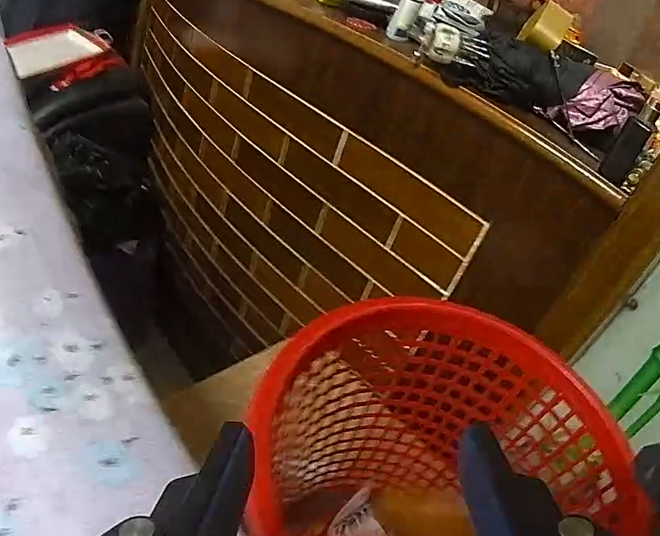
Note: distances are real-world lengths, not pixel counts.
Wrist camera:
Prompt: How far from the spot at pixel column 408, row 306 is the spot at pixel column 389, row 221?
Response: Looks like 32.9 cm.

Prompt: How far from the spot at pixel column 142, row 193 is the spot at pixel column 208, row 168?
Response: Looks like 21.5 cm.

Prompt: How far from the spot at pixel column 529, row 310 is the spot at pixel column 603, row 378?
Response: Looks like 19.6 cm.

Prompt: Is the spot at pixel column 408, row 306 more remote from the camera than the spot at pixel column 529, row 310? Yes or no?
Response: No

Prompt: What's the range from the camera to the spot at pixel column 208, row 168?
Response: Roughly 82.0 cm from the viewpoint.

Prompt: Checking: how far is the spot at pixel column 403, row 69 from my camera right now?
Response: Roughly 48.4 cm from the viewpoint.

